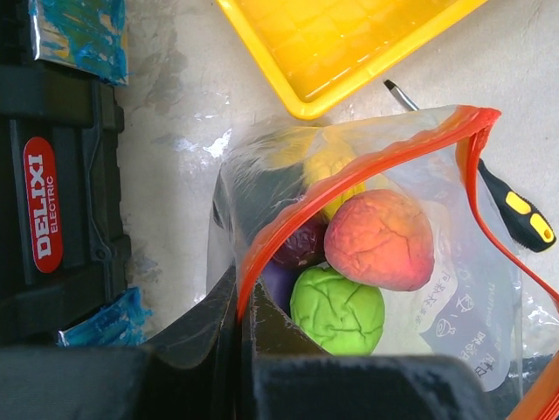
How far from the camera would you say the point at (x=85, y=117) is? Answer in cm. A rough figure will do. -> 23
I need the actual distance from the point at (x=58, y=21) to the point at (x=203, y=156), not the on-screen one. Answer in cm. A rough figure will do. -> 16
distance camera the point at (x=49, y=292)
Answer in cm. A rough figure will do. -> 21
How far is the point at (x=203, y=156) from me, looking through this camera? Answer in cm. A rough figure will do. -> 35
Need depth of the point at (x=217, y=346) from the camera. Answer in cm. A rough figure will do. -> 7
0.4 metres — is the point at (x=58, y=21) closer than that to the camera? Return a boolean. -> true
